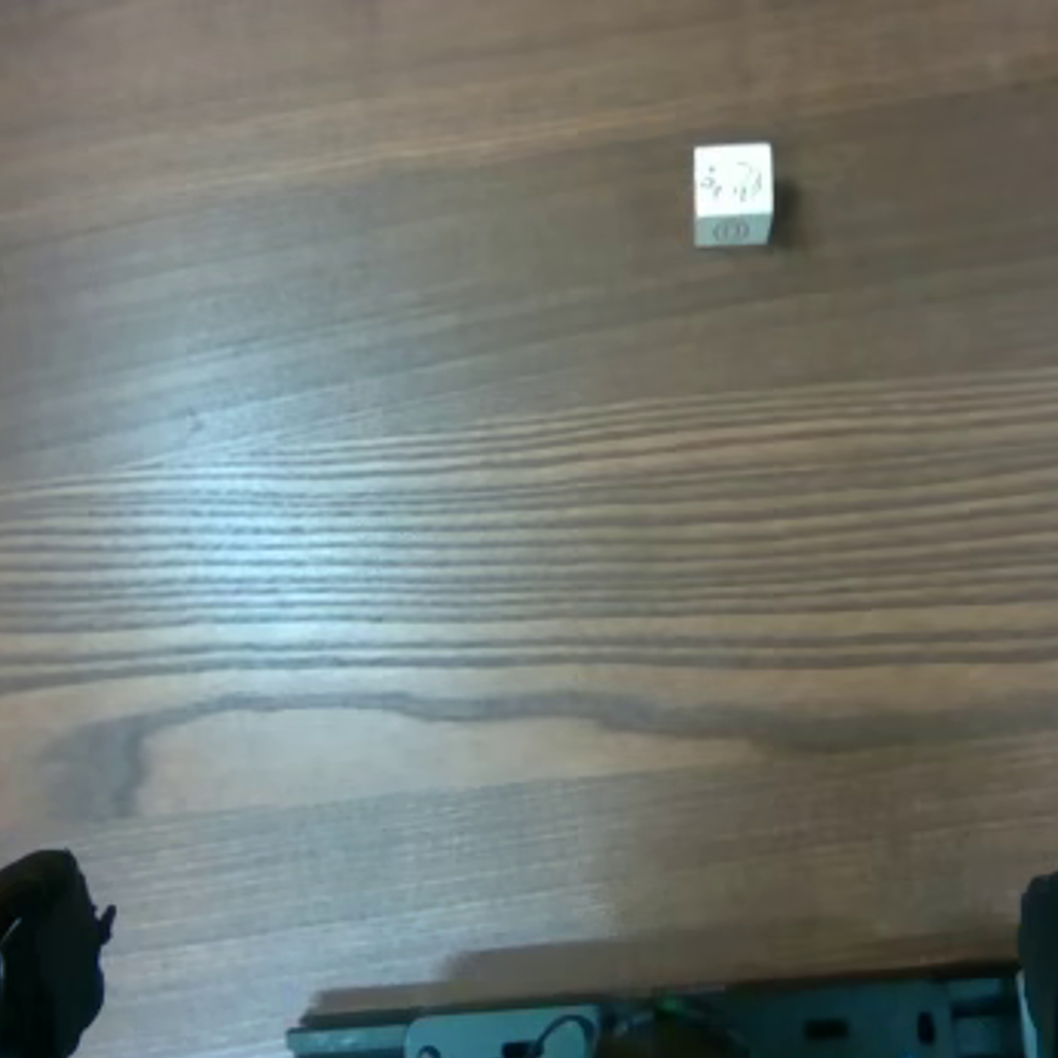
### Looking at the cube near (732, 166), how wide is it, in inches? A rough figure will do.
About 1 in across.

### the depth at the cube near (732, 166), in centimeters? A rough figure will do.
It's 39 cm away.

